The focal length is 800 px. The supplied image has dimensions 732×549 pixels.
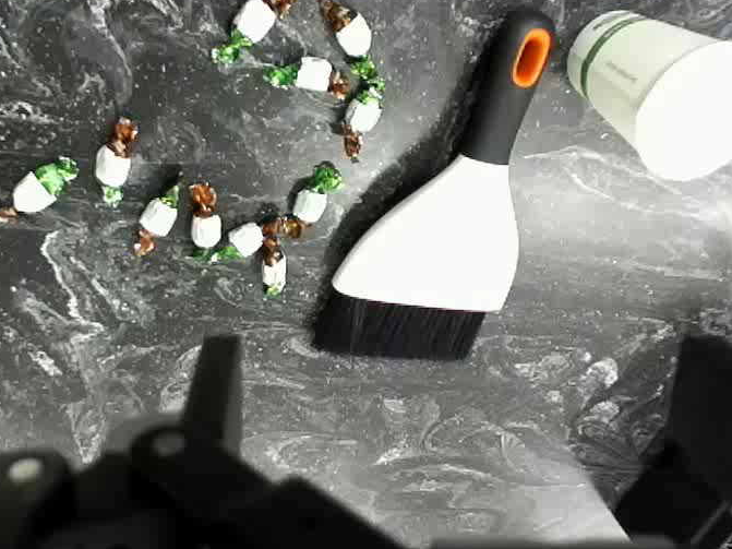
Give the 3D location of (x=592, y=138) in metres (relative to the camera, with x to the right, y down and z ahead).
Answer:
(0.169, -0.102, 0.616)

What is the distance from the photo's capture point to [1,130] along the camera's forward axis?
47.3cm

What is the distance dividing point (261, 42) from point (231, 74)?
1.08 inches

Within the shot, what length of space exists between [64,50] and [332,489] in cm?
47.8

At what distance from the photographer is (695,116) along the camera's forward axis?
0.489 metres

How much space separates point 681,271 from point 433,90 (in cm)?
31.9

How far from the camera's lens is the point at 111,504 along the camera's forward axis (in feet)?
0.357

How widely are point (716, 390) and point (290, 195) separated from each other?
43.7 cm

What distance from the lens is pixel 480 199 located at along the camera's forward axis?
577 mm

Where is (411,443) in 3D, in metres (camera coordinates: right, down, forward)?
(0.042, 0.160, 0.761)

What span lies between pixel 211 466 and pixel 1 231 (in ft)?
1.507

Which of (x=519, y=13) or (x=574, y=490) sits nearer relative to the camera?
(x=519, y=13)

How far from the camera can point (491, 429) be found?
2.566ft

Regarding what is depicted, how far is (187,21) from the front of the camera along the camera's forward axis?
0.472m

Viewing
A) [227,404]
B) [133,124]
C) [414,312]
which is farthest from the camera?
[414,312]

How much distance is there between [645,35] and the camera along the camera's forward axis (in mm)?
511

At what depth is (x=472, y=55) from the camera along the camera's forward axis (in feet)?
1.787

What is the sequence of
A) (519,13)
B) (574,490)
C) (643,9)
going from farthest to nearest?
(574,490)
(643,9)
(519,13)

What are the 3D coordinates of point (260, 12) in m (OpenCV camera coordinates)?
(-0.063, -0.155, 0.471)

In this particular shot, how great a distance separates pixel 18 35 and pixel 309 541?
44.0 centimetres

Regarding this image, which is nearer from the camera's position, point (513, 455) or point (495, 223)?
point (495, 223)

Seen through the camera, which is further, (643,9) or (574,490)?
(574,490)

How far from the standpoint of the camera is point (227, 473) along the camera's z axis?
0.106m
